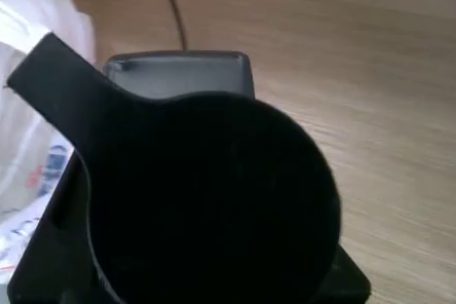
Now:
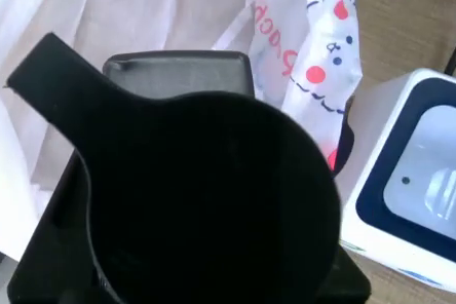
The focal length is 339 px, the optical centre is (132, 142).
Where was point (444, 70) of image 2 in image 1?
hidden
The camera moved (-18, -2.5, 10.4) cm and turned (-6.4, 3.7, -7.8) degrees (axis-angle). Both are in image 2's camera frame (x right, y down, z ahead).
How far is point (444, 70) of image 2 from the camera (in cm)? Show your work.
Match in image 1: hidden, so can't triangulate
Depth by eye ≈ 24.6 cm
